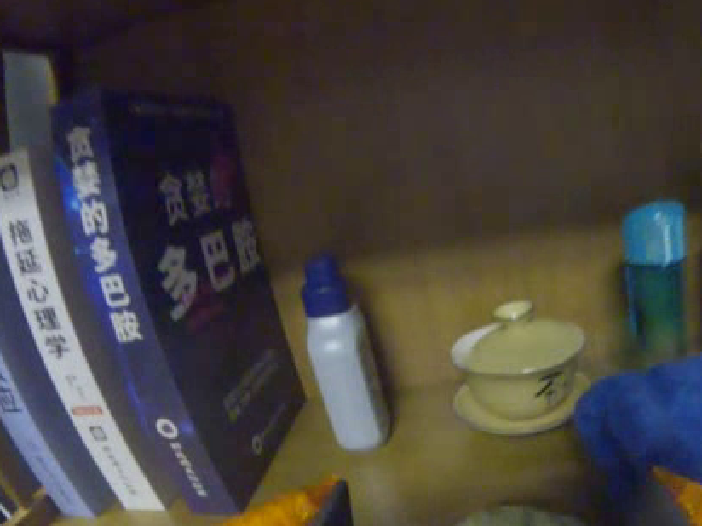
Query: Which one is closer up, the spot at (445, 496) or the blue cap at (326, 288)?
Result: the spot at (445, 496)
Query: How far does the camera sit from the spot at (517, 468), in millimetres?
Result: 278 mm
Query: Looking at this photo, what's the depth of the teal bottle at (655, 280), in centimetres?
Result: 28.6 cm
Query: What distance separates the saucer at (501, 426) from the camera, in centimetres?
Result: 30.9 cm
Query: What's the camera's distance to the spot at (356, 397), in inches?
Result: 13.3 in
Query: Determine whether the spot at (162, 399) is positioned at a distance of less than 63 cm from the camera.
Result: yep
